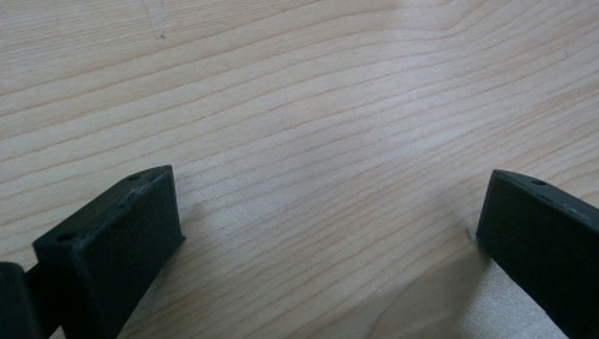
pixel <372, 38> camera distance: 0.132 meters
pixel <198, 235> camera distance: 0.096 meters
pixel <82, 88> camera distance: 0.119 meters
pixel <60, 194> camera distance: 0.101 meters
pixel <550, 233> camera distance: 0.066 meters
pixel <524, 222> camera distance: 0.072 meters
